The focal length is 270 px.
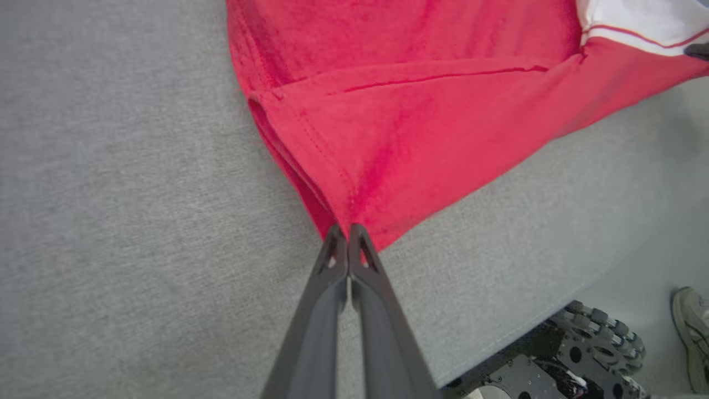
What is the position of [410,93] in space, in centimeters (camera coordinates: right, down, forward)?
(3.3, -7.0, 16.4)

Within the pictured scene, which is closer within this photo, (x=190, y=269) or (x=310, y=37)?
(x=190, y=269)

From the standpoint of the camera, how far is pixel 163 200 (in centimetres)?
13.3

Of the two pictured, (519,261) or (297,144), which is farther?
(519,261)

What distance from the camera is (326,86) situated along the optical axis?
15.4 centimetres

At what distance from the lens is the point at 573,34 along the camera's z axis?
0.21 metres

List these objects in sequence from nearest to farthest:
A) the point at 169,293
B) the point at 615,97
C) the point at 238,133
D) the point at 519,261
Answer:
the point at 169,293
the point at 238,133
the point at 519,261
the point at 615,97

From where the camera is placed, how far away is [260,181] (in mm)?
148

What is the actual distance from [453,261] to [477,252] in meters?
0.02

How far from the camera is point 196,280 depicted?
132 mm

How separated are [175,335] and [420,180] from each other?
0.486ft

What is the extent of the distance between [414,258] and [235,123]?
129mm

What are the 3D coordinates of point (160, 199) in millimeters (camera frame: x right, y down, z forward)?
(-97, -5, 133)

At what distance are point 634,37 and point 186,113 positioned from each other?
337 mm

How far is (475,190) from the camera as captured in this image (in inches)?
6.91

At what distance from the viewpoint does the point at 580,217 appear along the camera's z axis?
0.685 ft

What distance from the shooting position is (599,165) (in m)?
0.23
